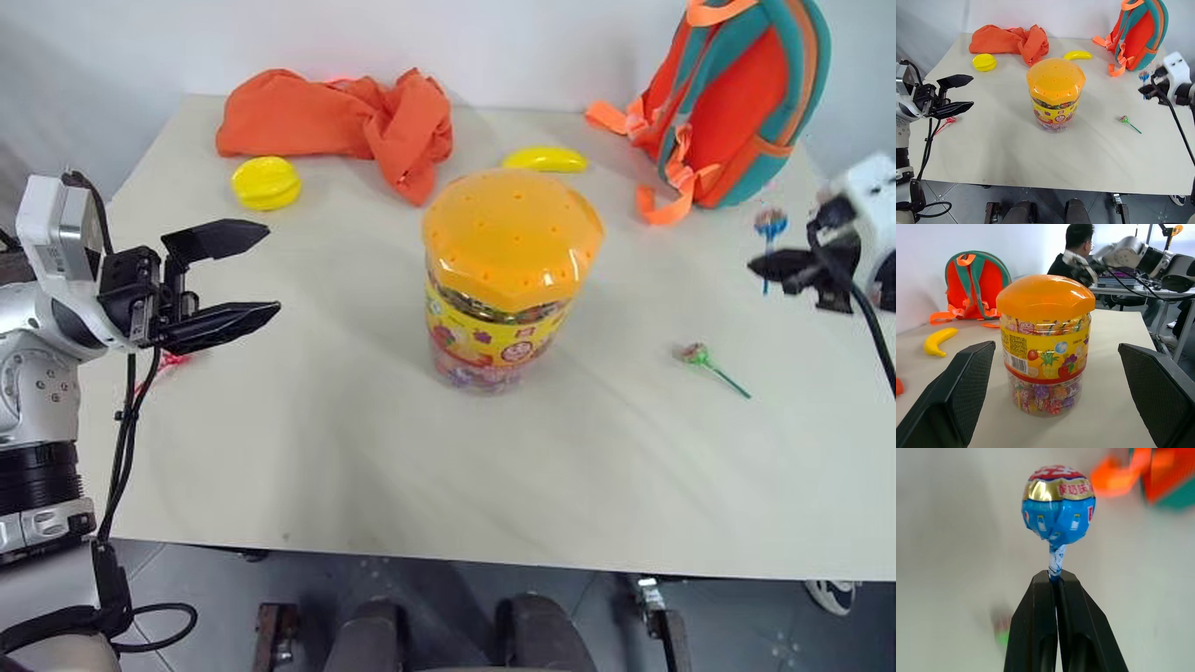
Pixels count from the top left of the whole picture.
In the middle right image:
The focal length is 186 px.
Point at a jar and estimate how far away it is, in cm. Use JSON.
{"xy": [1046, 341], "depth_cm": 21.8}
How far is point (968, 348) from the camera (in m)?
0.084
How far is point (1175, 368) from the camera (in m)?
0.067
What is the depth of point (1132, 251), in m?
0.399
